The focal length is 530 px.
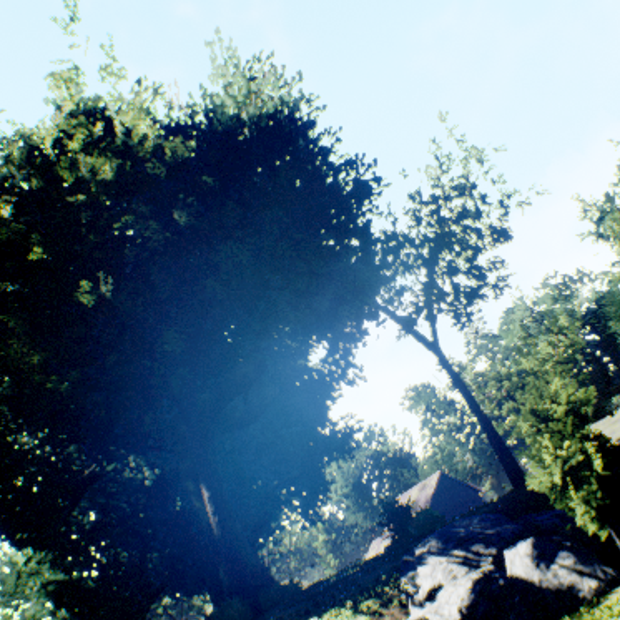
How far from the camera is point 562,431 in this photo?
11357 millimetres

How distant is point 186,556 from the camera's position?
38485mm

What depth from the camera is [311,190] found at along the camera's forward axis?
28562 millimetres

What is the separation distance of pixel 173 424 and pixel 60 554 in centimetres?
1736

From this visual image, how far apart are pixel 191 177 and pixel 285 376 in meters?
19.9

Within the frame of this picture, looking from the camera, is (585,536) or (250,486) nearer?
(585,536)

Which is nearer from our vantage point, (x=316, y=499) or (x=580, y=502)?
(x=580, y=502)

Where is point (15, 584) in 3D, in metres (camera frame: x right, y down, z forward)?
(-20.28, 19.22, 39.44)

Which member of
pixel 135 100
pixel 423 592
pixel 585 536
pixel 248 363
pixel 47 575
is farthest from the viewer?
pixel 47 575

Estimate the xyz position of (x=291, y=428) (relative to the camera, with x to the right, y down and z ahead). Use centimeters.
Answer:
(-115, 859, 3880)

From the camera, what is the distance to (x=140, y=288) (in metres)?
26.1

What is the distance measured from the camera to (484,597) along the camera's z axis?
12.6 metres

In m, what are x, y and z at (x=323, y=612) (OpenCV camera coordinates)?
(0.45, 8.81, 15.37)

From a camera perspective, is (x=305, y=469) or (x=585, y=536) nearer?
(x=585, y=536)

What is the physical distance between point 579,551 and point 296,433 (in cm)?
2803

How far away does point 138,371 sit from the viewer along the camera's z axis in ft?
82.9

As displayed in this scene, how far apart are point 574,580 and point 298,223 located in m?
21.4

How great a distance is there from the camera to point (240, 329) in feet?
90.7

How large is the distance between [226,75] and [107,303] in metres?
15.2

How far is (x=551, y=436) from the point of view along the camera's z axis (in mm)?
12053

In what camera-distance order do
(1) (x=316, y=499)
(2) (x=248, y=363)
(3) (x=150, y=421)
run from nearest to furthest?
(3) (x=150, y=421) → (2) (x=248, y=363) → (1) (x=316, y=499)

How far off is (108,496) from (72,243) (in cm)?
1432

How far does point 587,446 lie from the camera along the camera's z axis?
34.6 ft
